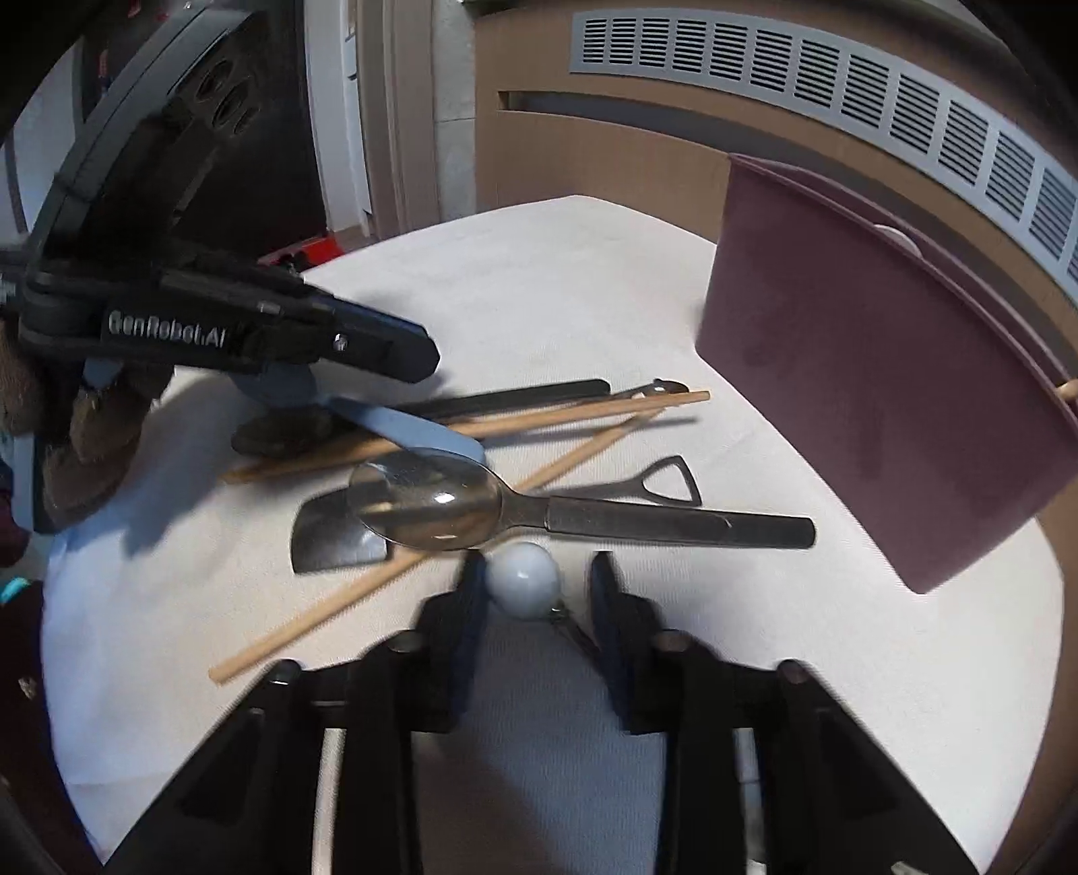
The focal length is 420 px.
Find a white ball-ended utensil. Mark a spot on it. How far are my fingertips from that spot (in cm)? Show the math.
Where the fingertips would meet: at (539, 571), depth ≈ 12.9 cm
White ball-ended utensil: at (524, 579), depth ≈ 10.9 cm
Forward = object depth − fingertip depth = 10.9 − 12.9 = -2.0 cm
Right of the fingertips ≈ -0.4 cm
Down from the fingertips ≈ -0.3 cm
Straight-line distance = √(forward² + right² + down²) = √((-2.0)² + (-0.4)² + (-0.3)²) = 2.1 cm
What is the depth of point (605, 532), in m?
0.13
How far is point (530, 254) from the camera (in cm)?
27.2
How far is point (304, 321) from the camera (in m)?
0.10
